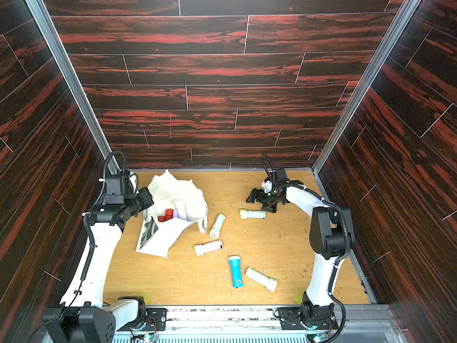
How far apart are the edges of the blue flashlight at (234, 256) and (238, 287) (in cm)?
11.7
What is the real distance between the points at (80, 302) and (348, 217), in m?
0.645
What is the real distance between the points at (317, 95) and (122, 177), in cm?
86.6
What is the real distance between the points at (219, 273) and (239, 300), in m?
0.123
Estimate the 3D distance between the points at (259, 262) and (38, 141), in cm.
92.8
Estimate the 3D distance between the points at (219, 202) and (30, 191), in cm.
75.0
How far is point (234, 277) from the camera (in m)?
0.830
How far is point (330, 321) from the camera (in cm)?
74.1
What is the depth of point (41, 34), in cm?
71.4
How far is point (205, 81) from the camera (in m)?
0.851
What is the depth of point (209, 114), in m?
0.958
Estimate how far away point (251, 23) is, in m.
0.701
